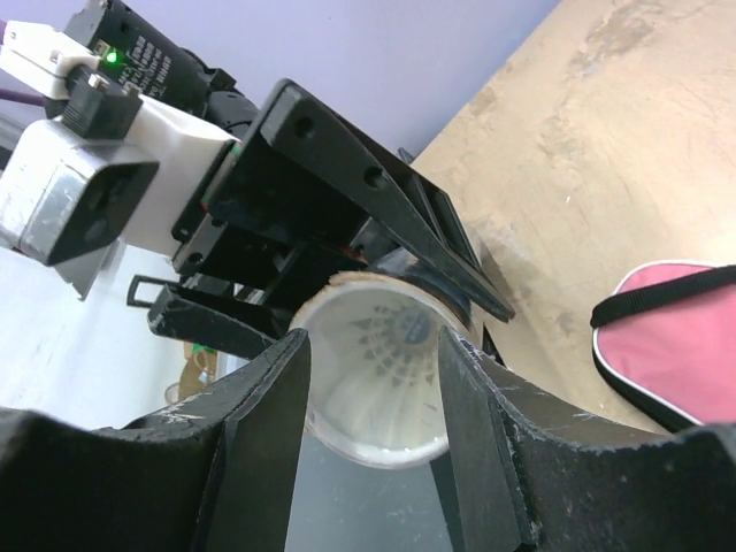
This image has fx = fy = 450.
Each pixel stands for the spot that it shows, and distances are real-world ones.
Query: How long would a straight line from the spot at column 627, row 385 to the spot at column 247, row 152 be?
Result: 29.3 centimetres
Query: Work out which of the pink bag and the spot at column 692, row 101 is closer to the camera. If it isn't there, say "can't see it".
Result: the pink bag
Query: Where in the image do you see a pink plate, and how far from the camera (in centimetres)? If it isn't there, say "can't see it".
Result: can't see it
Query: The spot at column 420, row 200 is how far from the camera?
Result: 19.8 centimetres
